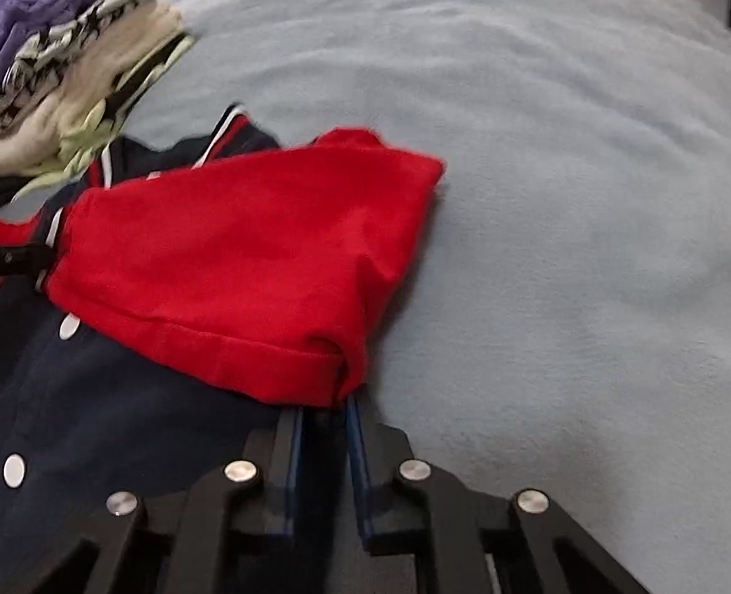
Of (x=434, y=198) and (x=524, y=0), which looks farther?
(x=524, y=0)

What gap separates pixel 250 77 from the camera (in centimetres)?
28.3

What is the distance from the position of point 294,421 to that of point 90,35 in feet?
1.43

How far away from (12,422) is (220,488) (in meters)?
0.17

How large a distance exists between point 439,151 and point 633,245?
0.11 m

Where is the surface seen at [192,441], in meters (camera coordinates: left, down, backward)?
(0.059, 0.051, -0.120)

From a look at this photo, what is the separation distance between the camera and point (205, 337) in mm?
128

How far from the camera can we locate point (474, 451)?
0.11 meters

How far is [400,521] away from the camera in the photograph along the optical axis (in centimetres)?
7.0

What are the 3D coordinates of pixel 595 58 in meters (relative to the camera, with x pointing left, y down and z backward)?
(-0.187, -0.184, -0.224)

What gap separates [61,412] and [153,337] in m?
0.07

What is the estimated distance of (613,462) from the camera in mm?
100

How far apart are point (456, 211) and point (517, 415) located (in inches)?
3.62

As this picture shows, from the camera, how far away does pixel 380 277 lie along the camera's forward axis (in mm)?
136

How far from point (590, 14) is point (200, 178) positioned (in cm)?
40.1

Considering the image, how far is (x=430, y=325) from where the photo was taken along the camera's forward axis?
141mm

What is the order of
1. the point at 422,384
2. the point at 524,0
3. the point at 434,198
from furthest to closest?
the point at 524,0
the point at 434,198
the point at 422,384

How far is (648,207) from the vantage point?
151 millimetres

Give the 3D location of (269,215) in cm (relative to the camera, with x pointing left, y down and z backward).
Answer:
(4.1, -3.5, -16.0)

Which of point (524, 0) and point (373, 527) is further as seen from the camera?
point (524, 0)

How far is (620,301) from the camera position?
13.1cm

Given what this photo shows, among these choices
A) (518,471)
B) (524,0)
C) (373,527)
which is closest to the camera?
(373,527)

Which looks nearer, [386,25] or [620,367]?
[620,367]
